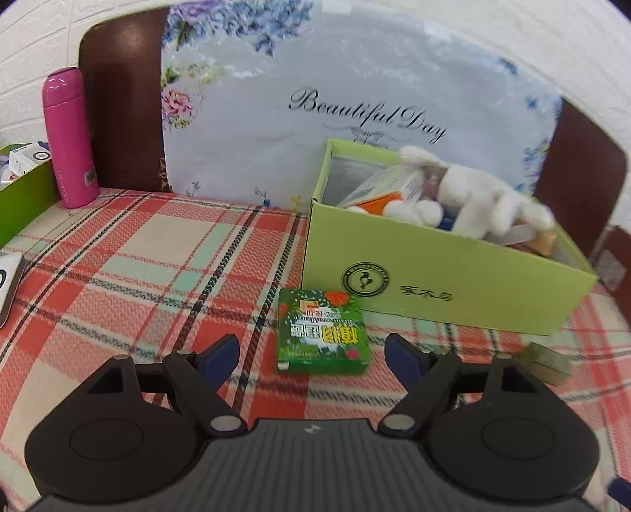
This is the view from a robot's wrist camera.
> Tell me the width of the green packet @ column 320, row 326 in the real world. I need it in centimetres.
6.0 centimetres
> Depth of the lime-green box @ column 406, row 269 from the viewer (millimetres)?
203 millimetres
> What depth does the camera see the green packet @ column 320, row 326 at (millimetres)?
195 millimetres
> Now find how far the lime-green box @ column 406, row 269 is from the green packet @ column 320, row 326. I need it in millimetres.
73 millimetres
